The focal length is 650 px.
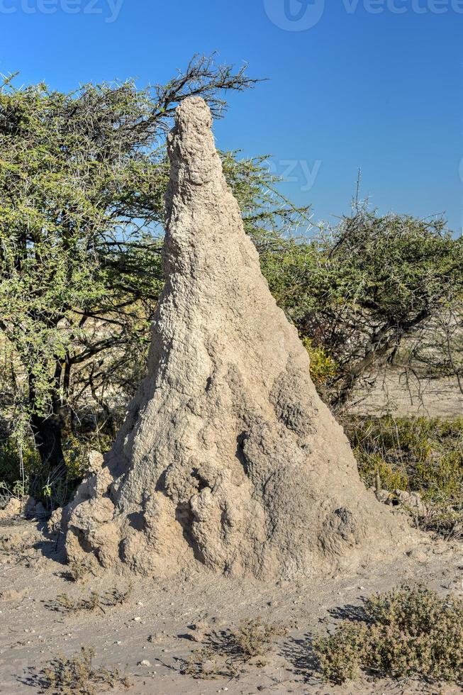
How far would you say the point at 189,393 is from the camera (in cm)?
474

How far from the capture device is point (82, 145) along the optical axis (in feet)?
25.9

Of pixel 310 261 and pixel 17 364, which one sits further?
pixel 310 261

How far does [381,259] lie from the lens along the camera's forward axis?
9.16 metres

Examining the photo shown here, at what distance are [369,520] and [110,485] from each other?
74.8 inches

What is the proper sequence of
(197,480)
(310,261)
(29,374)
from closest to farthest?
(197,480) < (29,374) < (310,261)

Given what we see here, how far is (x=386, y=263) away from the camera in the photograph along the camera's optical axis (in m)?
9.05

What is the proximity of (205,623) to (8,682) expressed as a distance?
1.15 metres

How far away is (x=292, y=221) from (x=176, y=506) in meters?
5.22

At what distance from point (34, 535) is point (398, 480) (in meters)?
3.29

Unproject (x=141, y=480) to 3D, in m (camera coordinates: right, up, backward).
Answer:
(-0.65, -0.96, -4.66)

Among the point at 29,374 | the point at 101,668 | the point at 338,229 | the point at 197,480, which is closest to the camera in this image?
the point at 101,668

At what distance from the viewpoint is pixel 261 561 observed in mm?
4328

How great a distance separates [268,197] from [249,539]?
512 cm

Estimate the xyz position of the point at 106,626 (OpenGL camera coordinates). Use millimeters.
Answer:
(-790, -1765, -4102)

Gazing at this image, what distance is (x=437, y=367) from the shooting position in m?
9.63

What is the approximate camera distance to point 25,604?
446 cm

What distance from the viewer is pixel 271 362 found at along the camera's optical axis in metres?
4.90

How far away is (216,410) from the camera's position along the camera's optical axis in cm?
468

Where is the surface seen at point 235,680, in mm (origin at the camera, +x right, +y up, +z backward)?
(19, -1759, -3426)

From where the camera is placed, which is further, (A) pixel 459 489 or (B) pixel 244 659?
(A) pixel 459 489

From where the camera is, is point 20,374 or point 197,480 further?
point 20,374

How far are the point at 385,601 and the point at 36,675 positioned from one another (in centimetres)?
203
